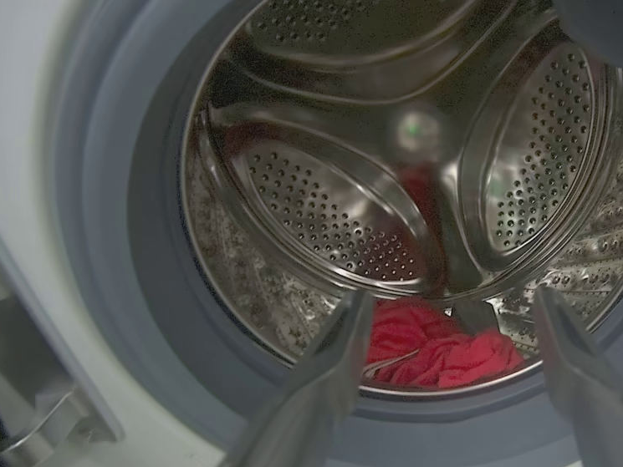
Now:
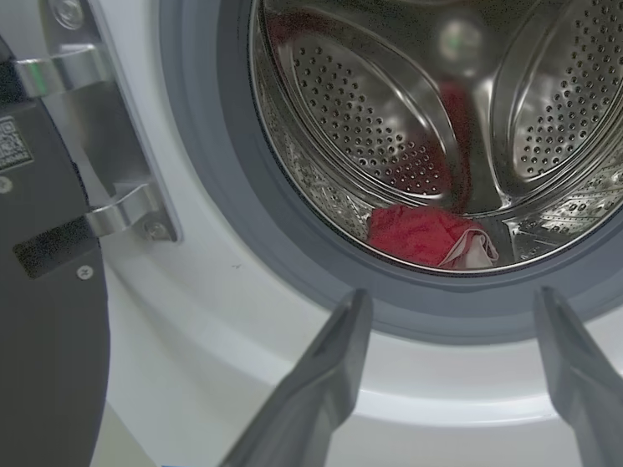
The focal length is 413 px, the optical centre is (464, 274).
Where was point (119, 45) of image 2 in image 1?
[14, 252]
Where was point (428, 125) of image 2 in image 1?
[395, 214]
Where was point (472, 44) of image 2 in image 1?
[431, 133]
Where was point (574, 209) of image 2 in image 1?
[557, 282]
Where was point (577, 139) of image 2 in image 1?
[549, 208]
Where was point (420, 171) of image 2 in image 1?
[394, 258]
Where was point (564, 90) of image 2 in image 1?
[529, 164]
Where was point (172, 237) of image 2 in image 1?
[111, 438]
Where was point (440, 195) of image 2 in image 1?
[417, 280]
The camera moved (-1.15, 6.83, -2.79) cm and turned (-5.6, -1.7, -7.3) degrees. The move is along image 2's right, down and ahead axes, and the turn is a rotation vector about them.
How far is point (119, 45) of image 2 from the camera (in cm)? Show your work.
In image 1: (14, 252)
Lens distortion: too large to triangulate
Estimated depth ≈ 20.2 cm
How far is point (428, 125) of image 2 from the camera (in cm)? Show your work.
In image 1: (395, 214)
Lens distortion: small
Corrected for the turn = (395, 214) rotated by (5.6, 1.7, 7.3) degrees = (417, 165)
Parallax in y = 165 - 125 = 40 px
Pixels from centre = 165 - 274 = -109 px
Depth = (focal length · move down - pixels from centre · move ahead) / parallax = (413 · 6.83 - (-109) · (-2.79)) / 40 = (2820.79 - 304.11) / 40 = 2516.68 / 40 = 62.9 cm
